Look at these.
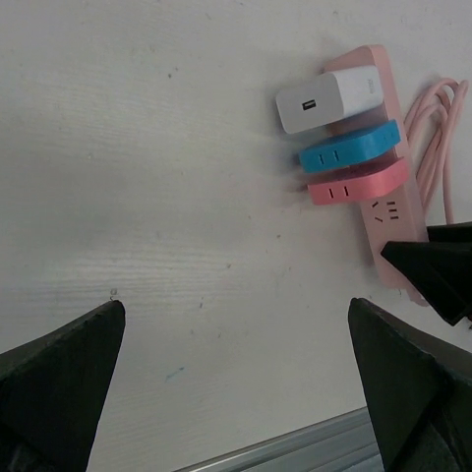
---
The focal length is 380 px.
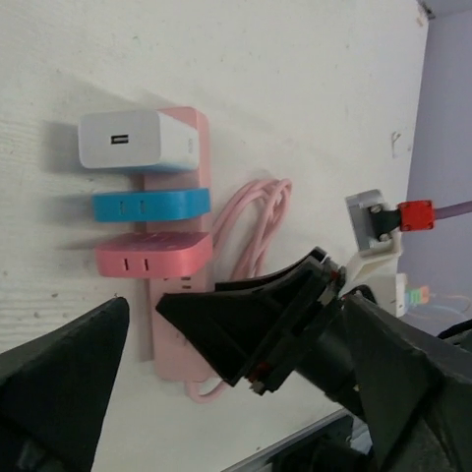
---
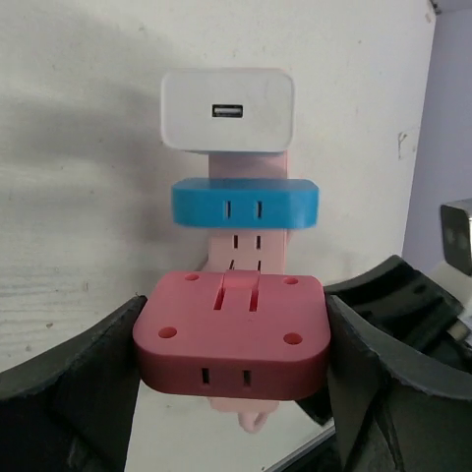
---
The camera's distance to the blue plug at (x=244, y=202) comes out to 15.2cm.
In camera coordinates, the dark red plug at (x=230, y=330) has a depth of 12.1cm.
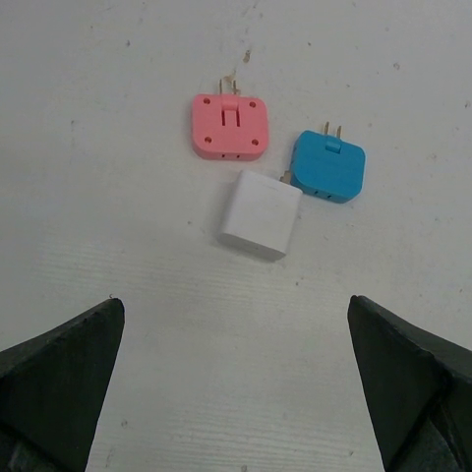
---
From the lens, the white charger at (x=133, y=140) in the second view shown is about 21.4cm away.
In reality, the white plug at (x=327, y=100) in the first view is 3.2cm wide.
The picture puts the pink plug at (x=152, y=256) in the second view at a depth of 22.2cm.
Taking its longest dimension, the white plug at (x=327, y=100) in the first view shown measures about 7.6cm.
